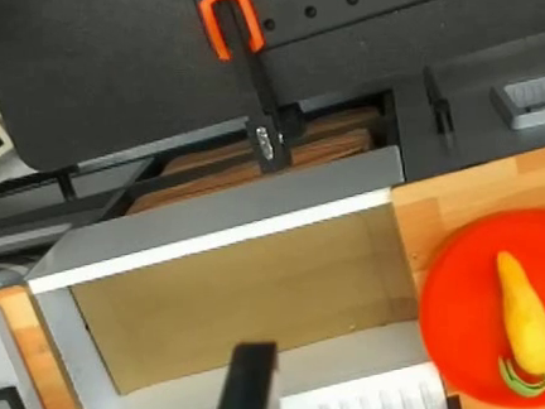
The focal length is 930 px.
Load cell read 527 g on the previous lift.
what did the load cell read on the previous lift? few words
527 g
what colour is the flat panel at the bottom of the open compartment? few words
tan / light brown
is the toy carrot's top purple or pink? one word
Green
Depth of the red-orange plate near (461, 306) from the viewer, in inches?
30.4
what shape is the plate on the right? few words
round
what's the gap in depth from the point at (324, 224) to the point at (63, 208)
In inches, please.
14.2
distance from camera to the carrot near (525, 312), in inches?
28.7
